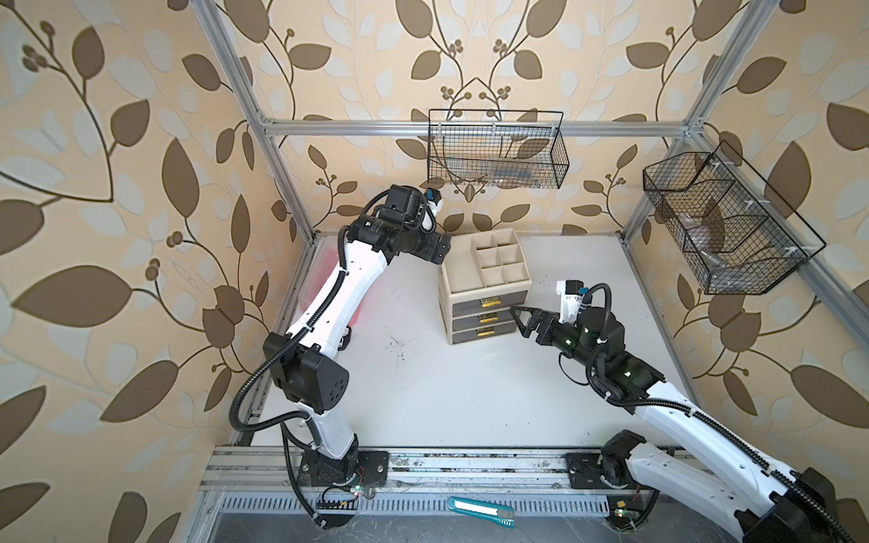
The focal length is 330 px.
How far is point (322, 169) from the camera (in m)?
1.066
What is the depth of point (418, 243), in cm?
67.6
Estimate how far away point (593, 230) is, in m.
1.254
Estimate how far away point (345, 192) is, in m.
1.128
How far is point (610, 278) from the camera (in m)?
1.106
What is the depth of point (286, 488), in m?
0.727
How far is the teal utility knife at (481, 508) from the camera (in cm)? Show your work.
Real size ~ 13.9 cm
Edge pixels: (448, 498), (514, 519)
Size in pixels = sqrt((514 - 448)**2 + (519 - 498)**2) = 69 px
Distance from the camera = focal length * real size / size in pixels = 330 * 13.9 / 69 = 66.5 cm
